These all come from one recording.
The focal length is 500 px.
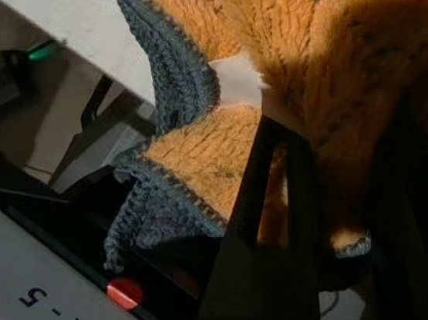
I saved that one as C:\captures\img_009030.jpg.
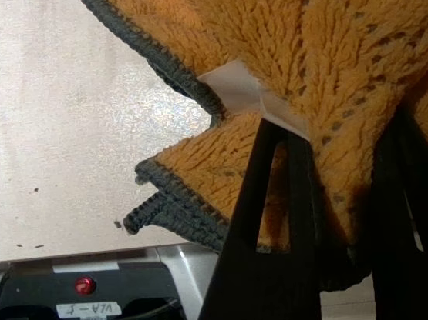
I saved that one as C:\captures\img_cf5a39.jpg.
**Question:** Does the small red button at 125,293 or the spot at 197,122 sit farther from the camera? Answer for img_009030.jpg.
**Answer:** The small red button at 125,293

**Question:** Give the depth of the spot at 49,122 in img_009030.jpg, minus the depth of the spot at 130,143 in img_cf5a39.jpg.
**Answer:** 86.0 centimeters

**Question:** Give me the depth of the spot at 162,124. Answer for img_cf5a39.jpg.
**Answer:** 24.4 centimeters

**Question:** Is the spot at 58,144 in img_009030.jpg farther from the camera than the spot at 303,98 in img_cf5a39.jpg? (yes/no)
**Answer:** Yes

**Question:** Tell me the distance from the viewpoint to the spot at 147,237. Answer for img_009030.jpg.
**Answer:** 13.6 centimeters

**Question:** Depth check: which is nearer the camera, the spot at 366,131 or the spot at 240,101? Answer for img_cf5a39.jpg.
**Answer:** The spot at 366,131

